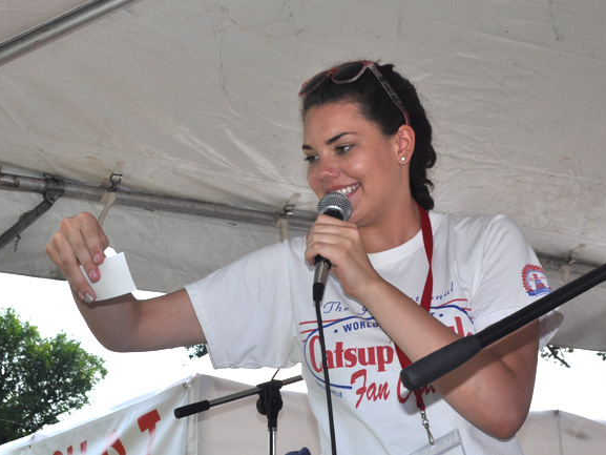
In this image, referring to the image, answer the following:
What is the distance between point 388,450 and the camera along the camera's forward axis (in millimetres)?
1450

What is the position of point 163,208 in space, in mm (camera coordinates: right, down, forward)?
(-584, -79, 2980)

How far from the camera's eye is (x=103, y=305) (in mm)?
1612

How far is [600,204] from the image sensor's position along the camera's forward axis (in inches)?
124

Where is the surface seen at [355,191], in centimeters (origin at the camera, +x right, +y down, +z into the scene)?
(12, -8, 164)

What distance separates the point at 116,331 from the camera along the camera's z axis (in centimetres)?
164

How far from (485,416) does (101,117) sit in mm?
1780

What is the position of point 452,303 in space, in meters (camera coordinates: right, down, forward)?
(0.32, 0.16, 1.54)

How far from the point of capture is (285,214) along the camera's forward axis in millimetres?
3156

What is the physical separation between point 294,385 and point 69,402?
1416 centimetres

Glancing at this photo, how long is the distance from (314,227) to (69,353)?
17.0 m

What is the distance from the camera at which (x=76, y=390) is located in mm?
16340

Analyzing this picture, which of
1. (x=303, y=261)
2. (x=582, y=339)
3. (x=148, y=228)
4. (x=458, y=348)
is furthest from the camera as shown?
(x=582, y=339)

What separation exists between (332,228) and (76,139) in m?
1.61

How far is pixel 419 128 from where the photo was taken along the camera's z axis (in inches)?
75.5

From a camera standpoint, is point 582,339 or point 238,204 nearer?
point 238,204

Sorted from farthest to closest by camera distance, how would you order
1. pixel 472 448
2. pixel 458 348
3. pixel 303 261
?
pixel 303 261 → pixel 472 448 → pixel 458 348

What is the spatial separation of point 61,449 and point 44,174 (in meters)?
1.18

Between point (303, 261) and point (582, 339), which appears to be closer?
point (303, 261)

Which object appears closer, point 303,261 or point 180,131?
point 303,261

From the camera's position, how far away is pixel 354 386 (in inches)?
59.8

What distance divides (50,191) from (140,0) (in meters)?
0.97

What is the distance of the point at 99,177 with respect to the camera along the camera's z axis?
111 inches
